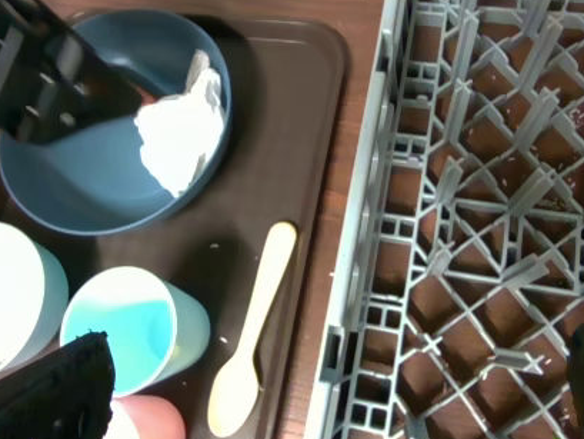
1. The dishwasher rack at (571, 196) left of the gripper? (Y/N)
N
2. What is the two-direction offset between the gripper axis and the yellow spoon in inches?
2.8 in left, then 7.6 in down
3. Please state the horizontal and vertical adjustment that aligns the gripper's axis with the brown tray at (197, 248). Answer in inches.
4.4 in left, then 4.8 in down
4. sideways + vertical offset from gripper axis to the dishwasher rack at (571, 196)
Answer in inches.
6.9 in right, then 2.6 in down
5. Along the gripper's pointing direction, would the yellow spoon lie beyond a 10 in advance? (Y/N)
N
